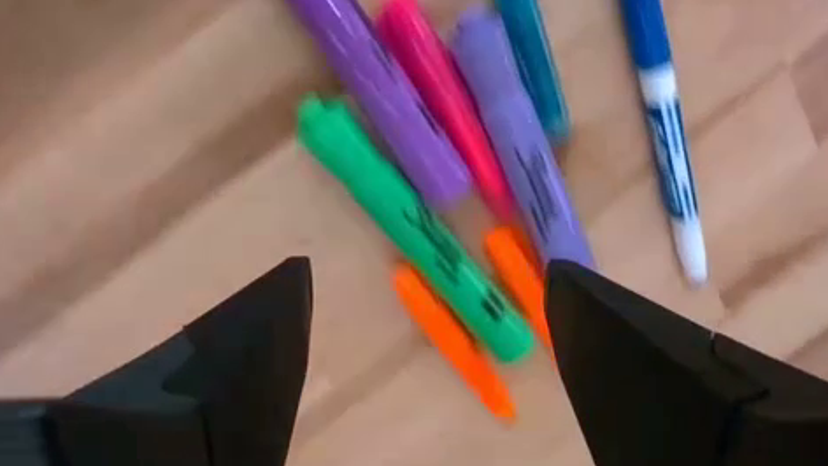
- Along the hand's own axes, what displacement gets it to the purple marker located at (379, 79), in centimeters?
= 1.3 to the left, 2.9 up, 7.6 forward
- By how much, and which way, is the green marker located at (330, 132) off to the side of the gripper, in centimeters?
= 2.8 to the left
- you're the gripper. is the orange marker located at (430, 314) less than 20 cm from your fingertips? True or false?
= true
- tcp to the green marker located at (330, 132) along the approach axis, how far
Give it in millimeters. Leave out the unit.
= 74
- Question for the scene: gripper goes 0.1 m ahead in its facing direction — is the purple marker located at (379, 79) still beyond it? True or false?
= false
